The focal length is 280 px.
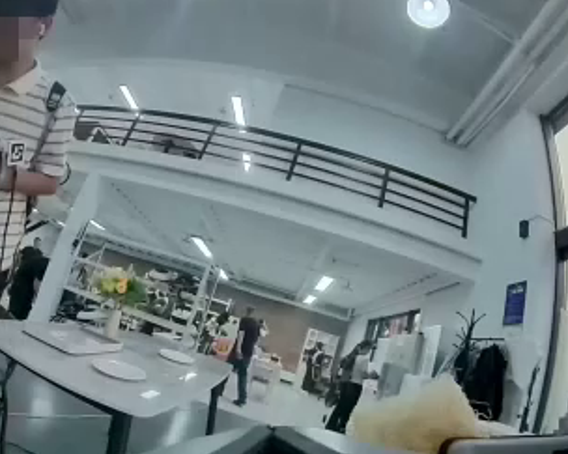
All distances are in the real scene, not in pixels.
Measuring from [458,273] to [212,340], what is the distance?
4284mm

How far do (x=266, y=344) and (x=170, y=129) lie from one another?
4270mm

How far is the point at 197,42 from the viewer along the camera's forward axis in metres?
4.330

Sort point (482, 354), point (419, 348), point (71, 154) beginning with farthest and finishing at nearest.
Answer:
point (71, 154) > point (419, 348) > point (482, 354)

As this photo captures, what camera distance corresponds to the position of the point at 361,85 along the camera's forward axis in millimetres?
4403

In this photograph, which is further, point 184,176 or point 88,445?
point 184,176

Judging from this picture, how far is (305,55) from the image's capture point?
431.1 centimetres

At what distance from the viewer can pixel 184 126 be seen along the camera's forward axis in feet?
13.625

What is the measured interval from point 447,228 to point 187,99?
452.2 cm

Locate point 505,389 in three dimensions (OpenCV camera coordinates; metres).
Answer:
(2.155, 1.417, 2.017)

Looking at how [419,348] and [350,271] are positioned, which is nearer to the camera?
[419,348]

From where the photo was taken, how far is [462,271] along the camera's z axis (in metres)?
3.366

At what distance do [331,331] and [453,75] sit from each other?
506.1cm

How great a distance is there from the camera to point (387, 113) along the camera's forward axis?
4542 millimetres

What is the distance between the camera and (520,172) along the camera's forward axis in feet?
9.994

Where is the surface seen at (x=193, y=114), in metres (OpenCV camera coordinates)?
(-1.492, -1.940, 4.664)

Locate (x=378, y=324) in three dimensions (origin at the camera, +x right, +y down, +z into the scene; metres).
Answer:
(1.928, 1.894, 5.309)

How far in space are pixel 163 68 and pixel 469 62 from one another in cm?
482.3

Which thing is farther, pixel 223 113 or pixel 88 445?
pixel 223 113

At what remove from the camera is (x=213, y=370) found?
106.1cm

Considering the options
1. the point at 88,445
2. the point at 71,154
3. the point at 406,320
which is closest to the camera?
the point at 88,445

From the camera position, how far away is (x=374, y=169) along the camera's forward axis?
398.2 centimetres

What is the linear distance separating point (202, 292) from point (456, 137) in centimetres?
460.2
